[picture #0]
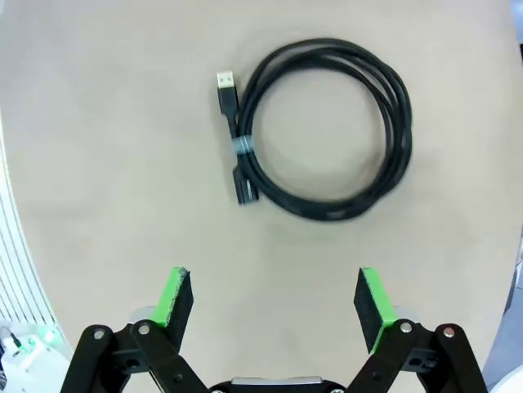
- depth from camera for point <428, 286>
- The camera sees point <428, 286> at a depth of 28.2 cm.
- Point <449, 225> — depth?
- The z-distance from the camera to point <449, 225> is 26.5 cm.
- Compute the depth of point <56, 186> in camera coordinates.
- In this image, the depth of point <56, 186> is roughly 24.1 cm.
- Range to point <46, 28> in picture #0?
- The range from the camera to point <46, 28> in picture #0 is 19.9 cm.
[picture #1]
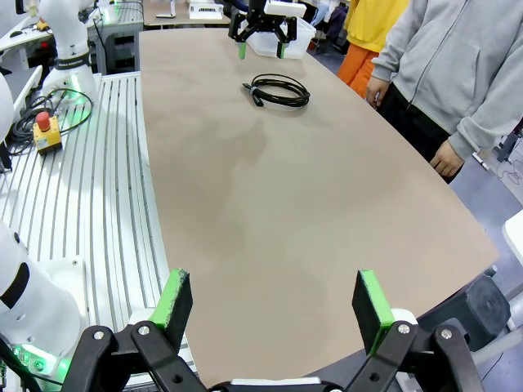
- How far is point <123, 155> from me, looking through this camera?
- From the viewpoint of this photo, point <123, 155> is 68.2 cm away.
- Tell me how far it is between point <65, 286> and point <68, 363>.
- A string stretched from point <65, 286> to point <68, 363> would measure 13.9 cm.
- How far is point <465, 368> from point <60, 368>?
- A straight line from point <465, 368> to point <60, 368> would be 50.4 cm long.
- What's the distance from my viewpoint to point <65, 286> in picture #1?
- The range from the camera to point <65, 286> in picture #1 is 42.5 cm.
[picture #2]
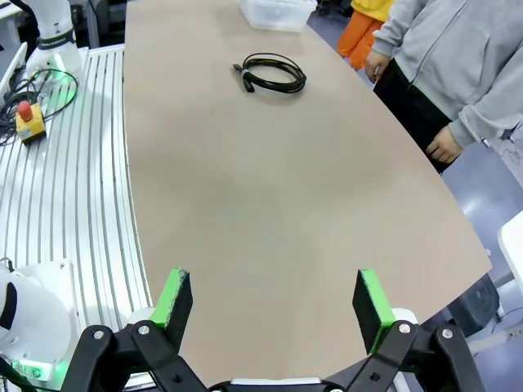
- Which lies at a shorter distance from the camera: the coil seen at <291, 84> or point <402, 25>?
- Between point <402, 25> and the coil seen at <291, 84>, the nearer to the camera turns out to be the coil seen at <291, 84>.
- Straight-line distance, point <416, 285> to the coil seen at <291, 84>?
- A string stretched from point <416, 285> to the coil seen at <291, 84> would measure 46.4 cm.
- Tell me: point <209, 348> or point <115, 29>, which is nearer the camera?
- Between point <115, 29> and point <209, 348>, the nearer to the camera turns out to be point <209, 348>.
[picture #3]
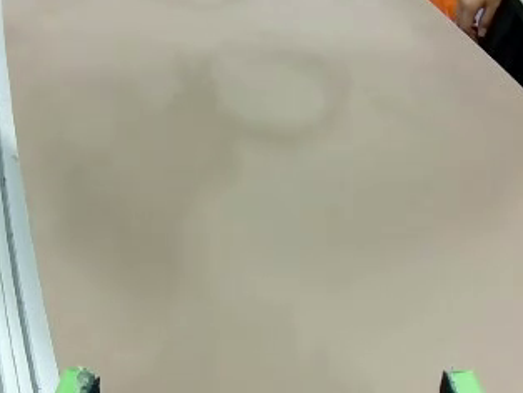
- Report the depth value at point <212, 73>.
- The camera sees point <212, 73> at a depth of 59.9 cm.
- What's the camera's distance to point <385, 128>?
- Point <385, 128> appears at a camera distance of 58.6 cm.
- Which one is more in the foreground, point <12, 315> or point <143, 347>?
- The nearer to the camera, of point <12, 315> and point <143, 347>, is point <143, 347>.
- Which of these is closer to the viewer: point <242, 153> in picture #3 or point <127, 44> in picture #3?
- When point <242, 153> in picture #3 and point <127, 44> in picture #3 are compared by distance to the camera, the closer is point <242, 153> in picture #3.
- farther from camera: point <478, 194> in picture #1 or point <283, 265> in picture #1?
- Comparing point <283, 265> in picture #1 and point <478, 194> in picture #1, the more distant object is point <478, 194> in picture #1.
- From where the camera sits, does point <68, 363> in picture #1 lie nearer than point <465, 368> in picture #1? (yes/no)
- No.
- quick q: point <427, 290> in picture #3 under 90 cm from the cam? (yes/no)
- Yes.
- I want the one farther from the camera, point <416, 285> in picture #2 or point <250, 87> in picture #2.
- Between point <416, 285> in picture #2 and point <250, 87> in picture #2, the object deeper in the scene is point <250, 87> in picture #2.
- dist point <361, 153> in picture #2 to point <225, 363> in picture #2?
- The 3D distance between point <361, 153> in picture #2 and point <225, 363> in picture #2 comes to 44.2 cm.
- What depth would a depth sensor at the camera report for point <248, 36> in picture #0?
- Point <248, 36> in picture #0 appears at a camera distance of 21.7 cm.
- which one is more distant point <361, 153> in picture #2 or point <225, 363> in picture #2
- As for point <361, 153> in picture #2 and point <225, 363> in picture #2, the farther away is point <361, 153> in picture #2.
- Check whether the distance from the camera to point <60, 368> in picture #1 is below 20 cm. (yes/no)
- No.
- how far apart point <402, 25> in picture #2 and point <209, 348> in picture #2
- In the real scene, point <402, 25> in picture #2 and point <209, 348> in picture #2 are separated by 102.2 cm, point to point.
